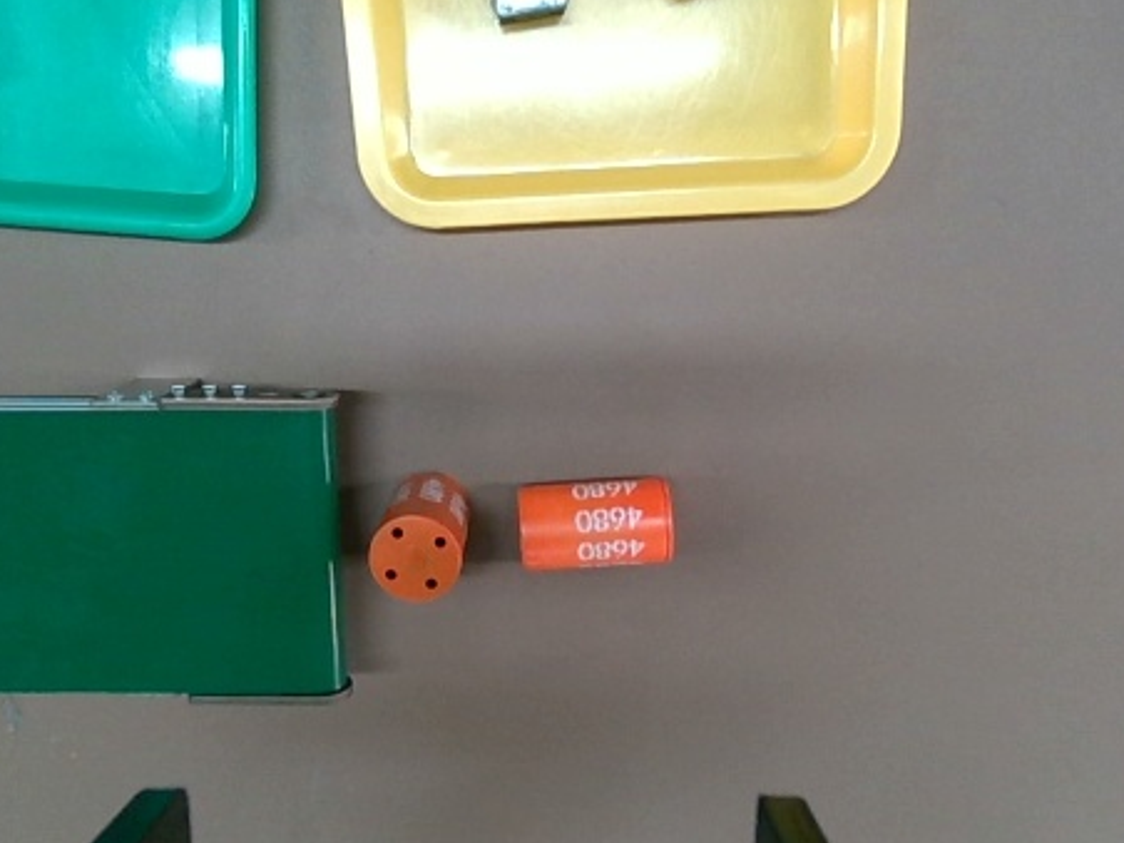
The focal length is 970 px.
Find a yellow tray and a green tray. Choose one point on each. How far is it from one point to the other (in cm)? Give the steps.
Yellow tray: at (615, 167), depth ≈ 49.3 cm
Green tray: at (43, 167), depth ≈ 48.6 cm
Offset in the image plane ≈ 29.1 cm
Depth offset = 49.3 - 48.6 = 0.7 cm
Total distance = √(offset in the image plane² + depth offset²) = √(29.1² + 0.7²) = 29.1 cm
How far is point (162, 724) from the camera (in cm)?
57.5
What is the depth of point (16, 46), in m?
0.472
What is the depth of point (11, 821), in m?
0.592
